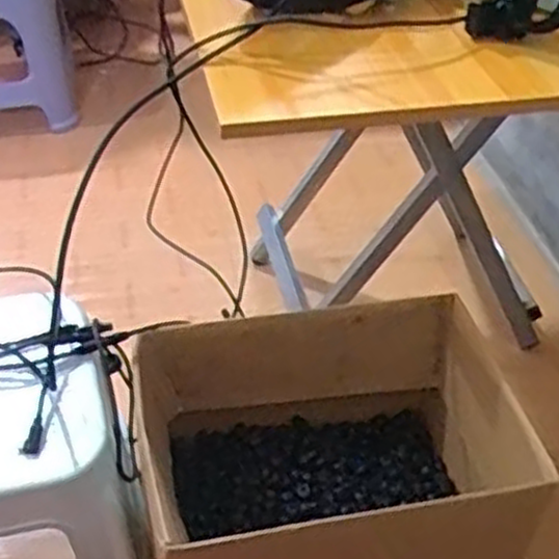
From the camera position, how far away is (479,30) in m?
0.858

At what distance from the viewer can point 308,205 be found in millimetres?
1352

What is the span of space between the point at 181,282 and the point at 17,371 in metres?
0.561

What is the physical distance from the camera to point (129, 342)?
0.866 meters

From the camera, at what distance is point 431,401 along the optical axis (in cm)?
103.5

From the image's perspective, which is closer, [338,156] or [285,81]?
[285,81]

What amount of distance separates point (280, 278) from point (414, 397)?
13.14 inches

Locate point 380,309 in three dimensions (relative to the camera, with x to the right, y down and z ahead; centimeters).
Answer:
(11.3, 3.3, 94.1)

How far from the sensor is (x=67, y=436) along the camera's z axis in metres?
0.724

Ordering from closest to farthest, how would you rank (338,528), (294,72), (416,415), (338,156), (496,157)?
(338,528) < (294,72) < (416,415) < (338,156) < (496,157)

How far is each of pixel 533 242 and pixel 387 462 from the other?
0.618 metres

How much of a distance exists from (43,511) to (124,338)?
203mm

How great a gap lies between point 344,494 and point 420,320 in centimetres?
21.7

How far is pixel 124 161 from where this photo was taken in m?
1.651

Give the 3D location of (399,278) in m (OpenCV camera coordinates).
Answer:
(0.191, -0.001, 1.352)

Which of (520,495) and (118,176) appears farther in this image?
(118,176)

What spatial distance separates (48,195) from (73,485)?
904 mm

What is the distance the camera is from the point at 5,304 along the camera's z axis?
832 mm

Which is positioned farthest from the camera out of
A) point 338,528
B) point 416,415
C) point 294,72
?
point 416,415

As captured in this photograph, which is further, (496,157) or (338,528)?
(496,157)

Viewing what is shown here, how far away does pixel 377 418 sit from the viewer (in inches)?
41.18

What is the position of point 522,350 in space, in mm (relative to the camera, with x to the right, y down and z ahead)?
(346, 102, 1220)

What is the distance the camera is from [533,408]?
1118mm
